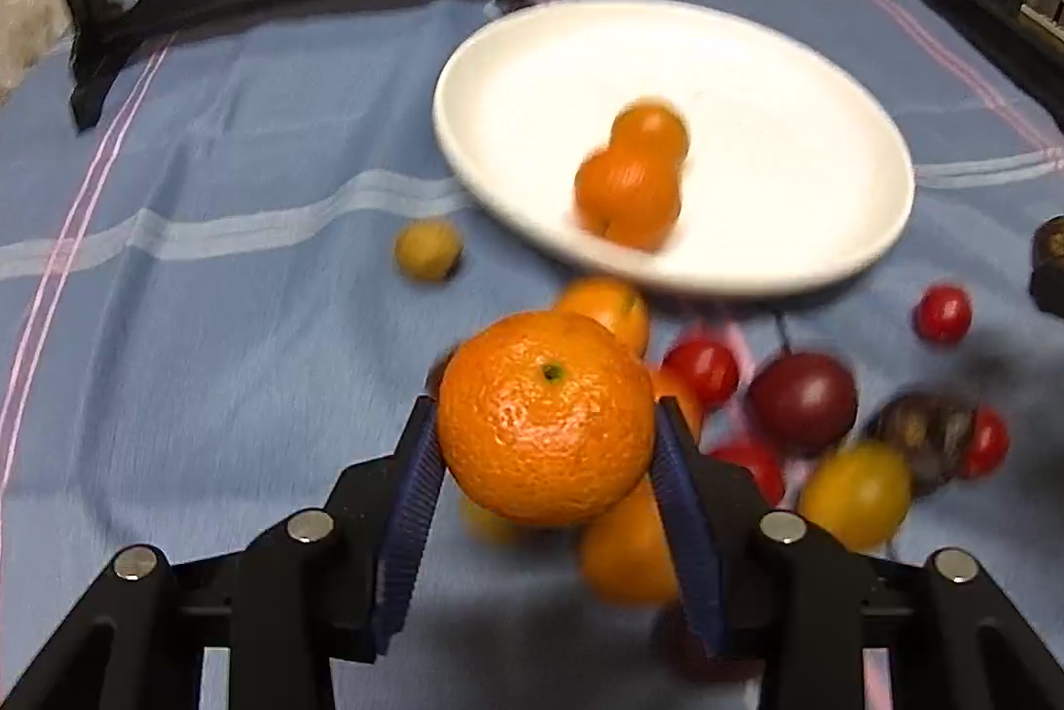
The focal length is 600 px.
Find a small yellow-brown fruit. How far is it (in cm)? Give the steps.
Position in the image: (429, 250)
Edge pixels: (392, 250), (463, 250)
Span in the image = 463 - 392 = 71 px
True span ≈ 3.0 cm
Distance from the camera = focal length × true span / span in the image = 600 × 3.0 / 71 = 25.4 cm
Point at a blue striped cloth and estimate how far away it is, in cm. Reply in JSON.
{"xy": [164, 365], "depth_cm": 21.1}
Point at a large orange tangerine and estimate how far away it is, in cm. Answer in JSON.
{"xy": [545, 416], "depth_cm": 10.3}
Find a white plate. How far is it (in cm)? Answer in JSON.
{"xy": [795, 132], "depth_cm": 33.1}
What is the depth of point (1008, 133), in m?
0.352
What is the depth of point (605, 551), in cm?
15.5
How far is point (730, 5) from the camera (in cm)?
46.8
